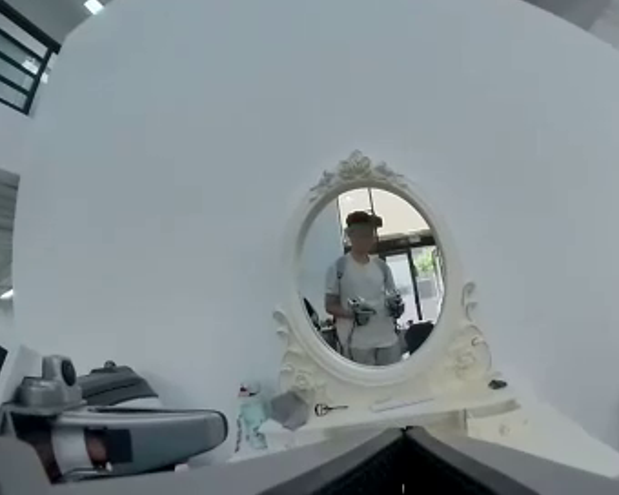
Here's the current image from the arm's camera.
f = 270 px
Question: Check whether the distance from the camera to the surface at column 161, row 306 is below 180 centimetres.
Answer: Yes.

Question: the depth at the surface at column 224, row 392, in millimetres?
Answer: 878 millimetres.

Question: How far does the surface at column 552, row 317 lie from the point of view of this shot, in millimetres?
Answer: 629 millimetres.

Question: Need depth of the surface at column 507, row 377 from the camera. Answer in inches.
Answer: 24.8 inches.

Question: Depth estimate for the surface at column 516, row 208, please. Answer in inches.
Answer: 28.6 inches.

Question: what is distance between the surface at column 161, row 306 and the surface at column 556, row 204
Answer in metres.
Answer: 1.437 metres.

